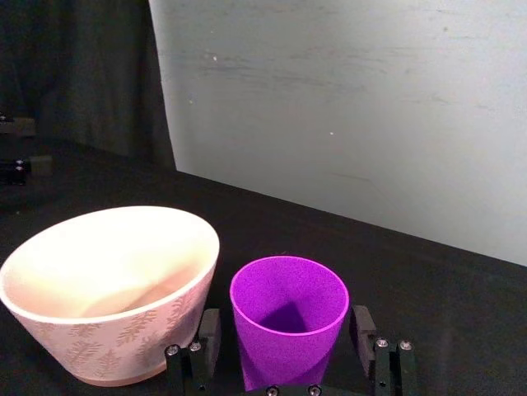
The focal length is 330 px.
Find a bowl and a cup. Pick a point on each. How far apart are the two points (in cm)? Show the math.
Bowl: at (107, 288), depth ≈ 26.3 cm
Cup: at (290, 301), depth ≈ 20.0 cm
Offset in the image plane ≈ 14.4 cm
Depth offset = 26.3 - 20.0 = 6.3 cm
Distance = sqrt(offset in the image plane^2 + depth offset^2) = sqrt(14.4^2 + 6.3^2) = 15.7 cm
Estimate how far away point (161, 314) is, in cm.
17.3
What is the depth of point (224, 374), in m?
0.22
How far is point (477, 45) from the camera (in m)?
0.53
